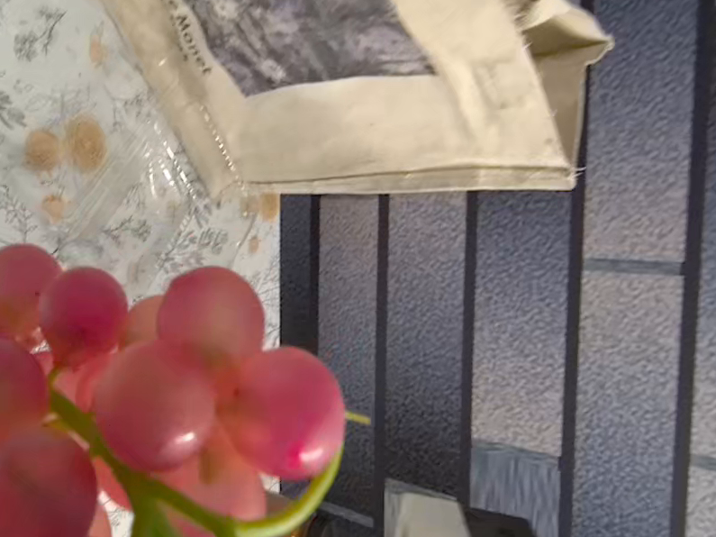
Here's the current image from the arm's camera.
Is it the spot at pixel (310, 436) or the spot at pixel (24, 87) that's closer to the camera? The spot at pixel (310, 436).
ok so the spot at pixel (413, 100) and the spot at pixel (513, 236), which one is further away from the camera in this shot The spot at pixel (513, 236).
the spot at pixel (679, 1) or the spot at pixel (239, 55) nearer to camera The spot at pixel (239, 55).
